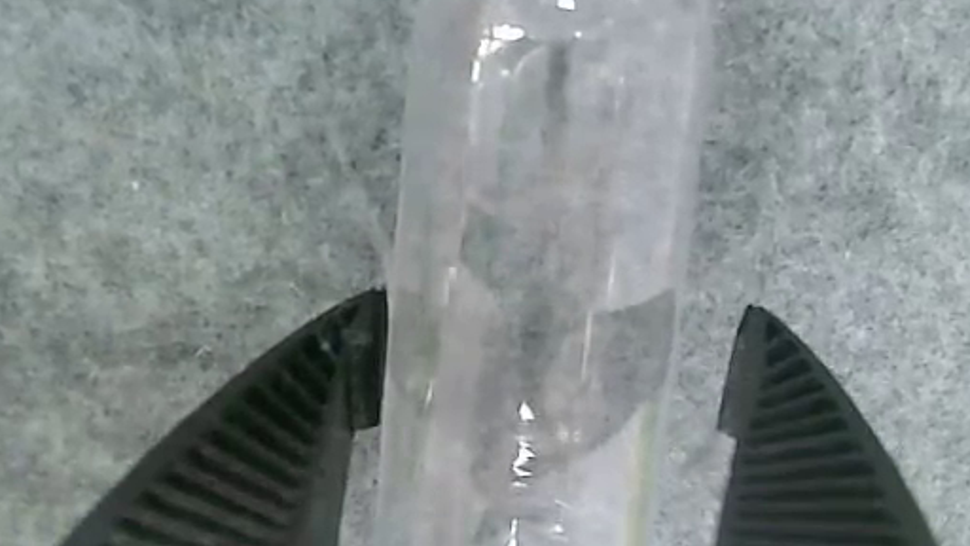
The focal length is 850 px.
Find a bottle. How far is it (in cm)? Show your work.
Pixel: (559, 69)
Edge pixels: (399, 201), (688, 231)
Size in pixels = √((688 − 399)² + (231 − 201)²) = 291 px
Actual size ≈ 4.6 cm
Depth = focal length × actual size / size in pixels = 850 × 4.6 / 291 = 13.4 cm
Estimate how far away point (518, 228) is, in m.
0.127
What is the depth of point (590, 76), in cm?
12.5
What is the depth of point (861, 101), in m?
0.162
